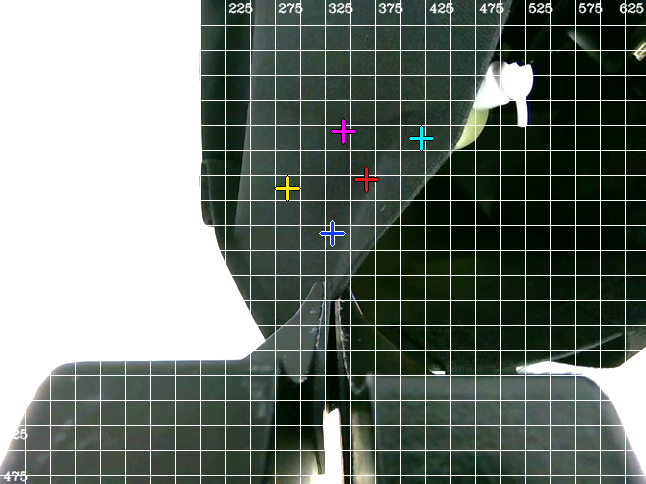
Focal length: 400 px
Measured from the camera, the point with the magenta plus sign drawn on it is 0.16 m away.
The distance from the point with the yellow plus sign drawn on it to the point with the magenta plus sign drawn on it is 0.05 m.
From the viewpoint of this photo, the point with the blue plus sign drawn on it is 0.16 m away.
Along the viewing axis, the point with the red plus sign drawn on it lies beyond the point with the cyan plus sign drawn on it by 0.02 m.
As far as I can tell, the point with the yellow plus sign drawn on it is 0.19 m from the camera.
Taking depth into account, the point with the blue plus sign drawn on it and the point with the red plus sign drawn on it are 0.03 m apart.
